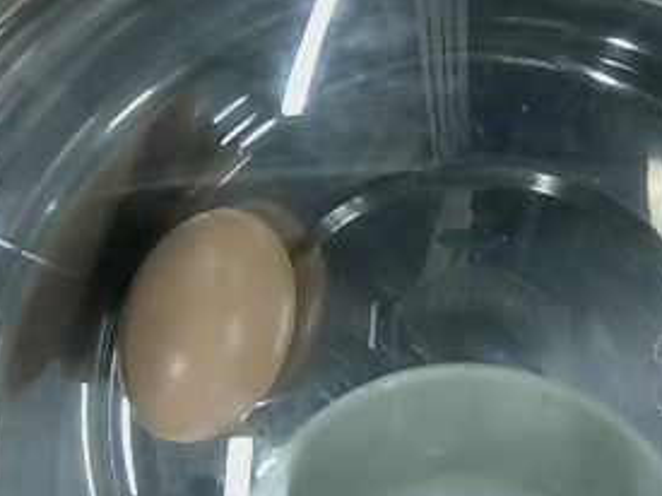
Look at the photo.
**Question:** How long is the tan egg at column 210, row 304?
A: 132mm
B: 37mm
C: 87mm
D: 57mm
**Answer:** D

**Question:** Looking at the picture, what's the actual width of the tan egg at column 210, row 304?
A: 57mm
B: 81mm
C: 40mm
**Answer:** C

